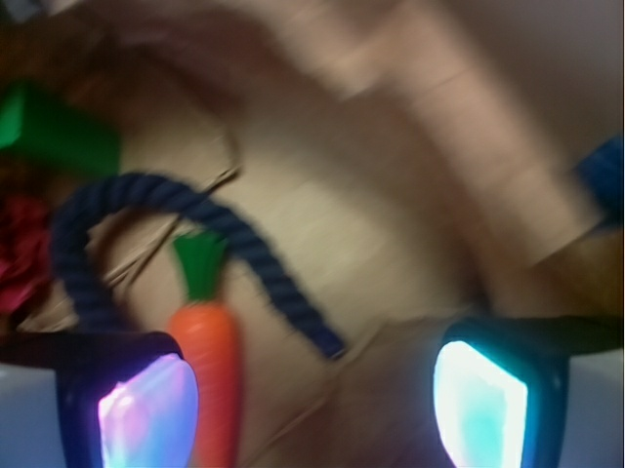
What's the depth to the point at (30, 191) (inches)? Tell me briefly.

The distance between the lens and the point at (30, 191) is 6.9 in.

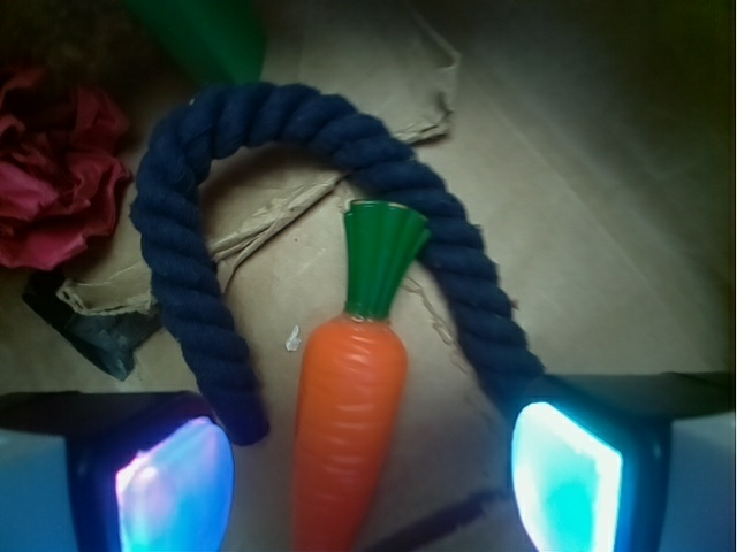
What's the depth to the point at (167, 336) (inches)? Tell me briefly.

The distance between the lens and the point at (167, 336) is 5.2 in.

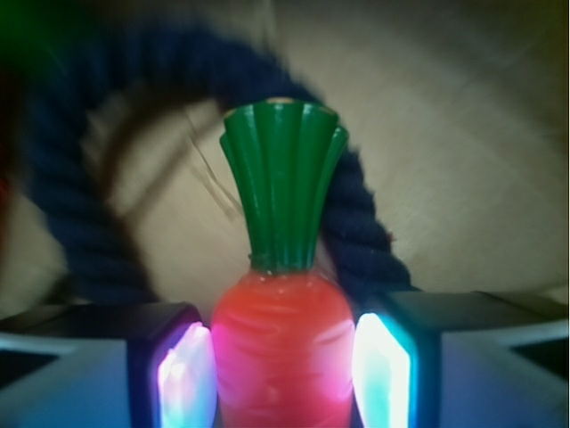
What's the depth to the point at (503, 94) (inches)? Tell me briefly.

The distance between the lens and the point at (503, 94) is 3.4 in.

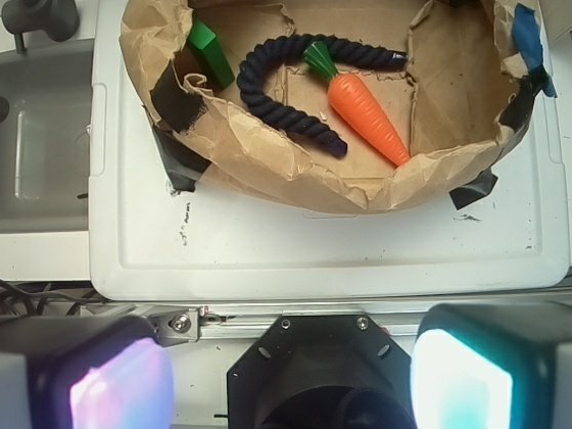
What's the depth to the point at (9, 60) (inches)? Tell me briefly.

The distance between the lens and the point at (9, 60) is 12.9 in.

